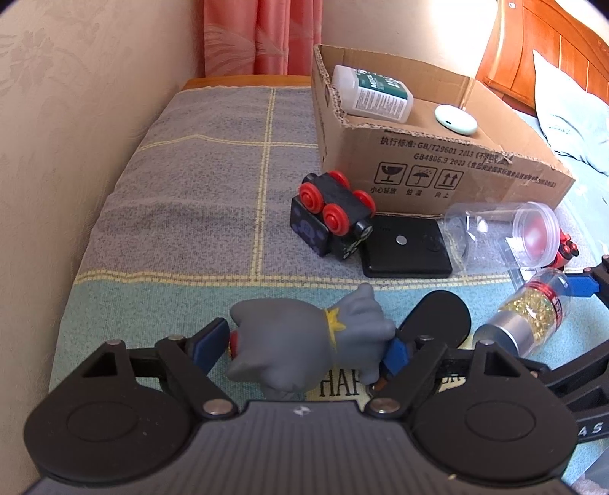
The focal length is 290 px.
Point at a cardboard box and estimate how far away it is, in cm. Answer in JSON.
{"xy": [417, 167], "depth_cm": 17.2}
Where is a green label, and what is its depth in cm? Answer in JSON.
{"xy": [379, 83], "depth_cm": 24.7}
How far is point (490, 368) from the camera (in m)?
0.078
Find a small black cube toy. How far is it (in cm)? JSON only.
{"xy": [330, 217], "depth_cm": 15.6}
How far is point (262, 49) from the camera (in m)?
0.411
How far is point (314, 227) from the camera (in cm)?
17.4
